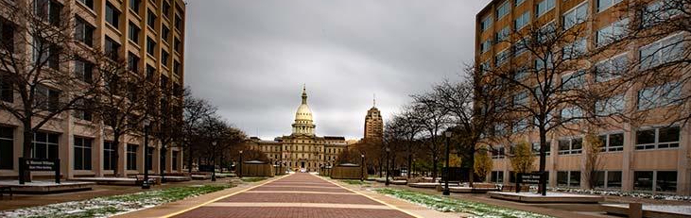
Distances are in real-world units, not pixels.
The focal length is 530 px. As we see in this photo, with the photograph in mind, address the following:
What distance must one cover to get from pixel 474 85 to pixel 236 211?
23111 mm

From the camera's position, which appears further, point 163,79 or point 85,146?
point 163,79

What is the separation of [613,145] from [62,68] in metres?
40.2

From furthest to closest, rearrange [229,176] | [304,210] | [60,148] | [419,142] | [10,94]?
[229,176]
[419,142]
[60,148]
[10,94]
[304,210]

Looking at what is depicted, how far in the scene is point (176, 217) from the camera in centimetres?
1358

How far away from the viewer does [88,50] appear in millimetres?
36578

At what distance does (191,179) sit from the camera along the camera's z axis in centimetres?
5083

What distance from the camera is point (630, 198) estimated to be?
29.7 meters

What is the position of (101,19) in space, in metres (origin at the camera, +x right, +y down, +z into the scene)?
(-20.20, -7.44, 44.21)

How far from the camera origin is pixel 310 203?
19.2 m

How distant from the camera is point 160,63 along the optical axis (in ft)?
208

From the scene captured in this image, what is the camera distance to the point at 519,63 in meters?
37.4

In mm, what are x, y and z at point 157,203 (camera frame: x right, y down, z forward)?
(-6464, 3249, 18334)

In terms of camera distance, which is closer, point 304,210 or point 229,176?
point 304,210

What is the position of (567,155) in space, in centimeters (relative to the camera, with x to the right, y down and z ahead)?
(1899, 396, 4558)

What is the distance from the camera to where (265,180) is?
52.8m

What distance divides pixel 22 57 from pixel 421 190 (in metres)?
25.3

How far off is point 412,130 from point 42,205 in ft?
116

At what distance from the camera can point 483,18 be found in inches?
2679

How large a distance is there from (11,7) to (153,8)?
121 ft

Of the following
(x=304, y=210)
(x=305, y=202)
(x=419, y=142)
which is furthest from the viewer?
(x=419, y=142)

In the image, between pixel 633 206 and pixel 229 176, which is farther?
pixel 229 176

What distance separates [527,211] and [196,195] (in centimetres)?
1354
